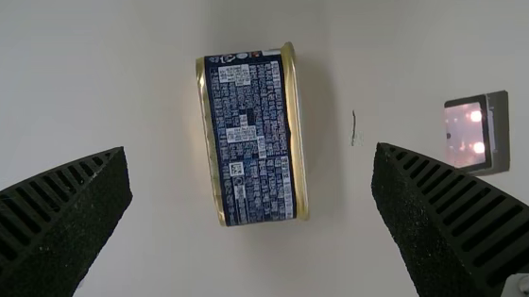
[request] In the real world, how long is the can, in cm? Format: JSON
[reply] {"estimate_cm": 9.0}
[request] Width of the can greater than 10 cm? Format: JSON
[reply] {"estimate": false}
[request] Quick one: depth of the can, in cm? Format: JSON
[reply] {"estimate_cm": 18.6}
